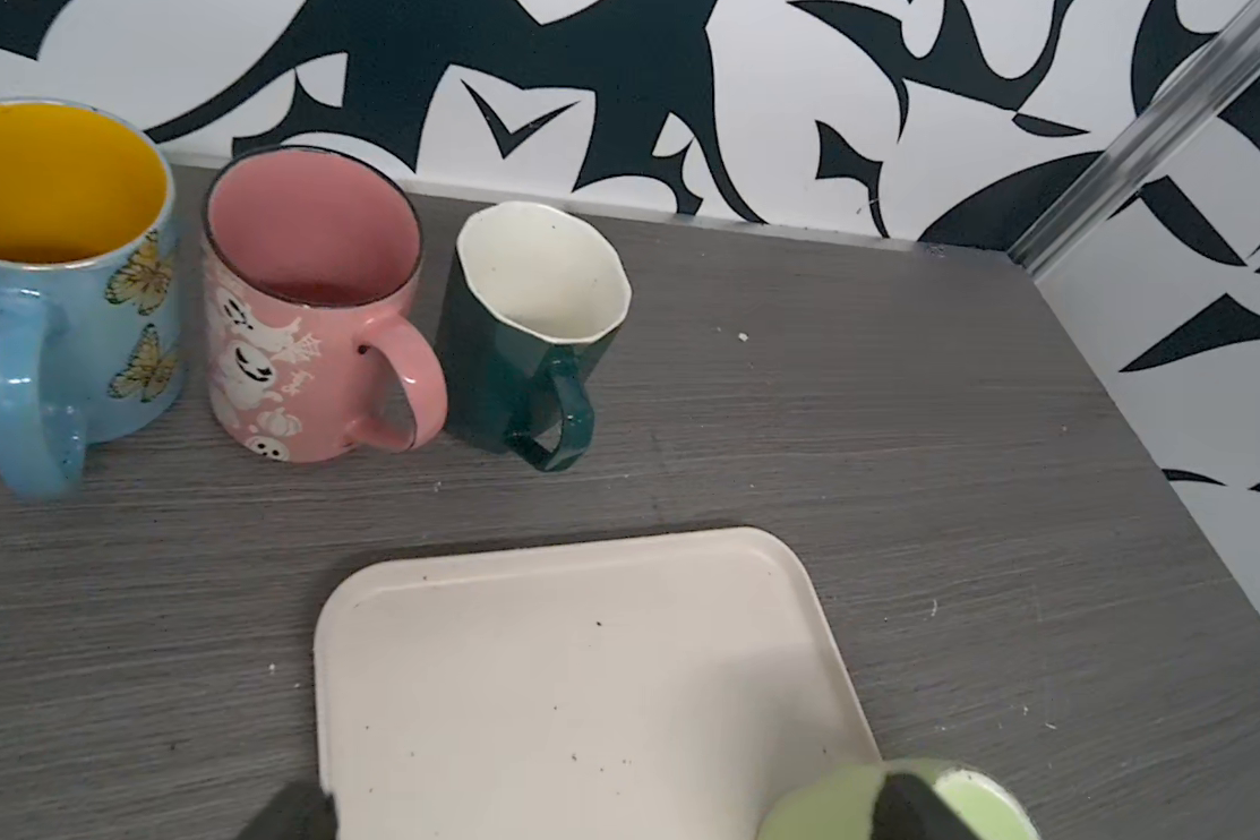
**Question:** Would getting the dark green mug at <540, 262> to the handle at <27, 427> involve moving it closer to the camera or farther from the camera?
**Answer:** Closer

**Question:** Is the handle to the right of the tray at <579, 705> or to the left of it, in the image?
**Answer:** Left

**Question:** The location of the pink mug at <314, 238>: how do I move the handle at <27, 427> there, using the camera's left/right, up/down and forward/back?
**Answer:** 2.6 inches right, then 3.0 inches up, then 3.4 inches forward

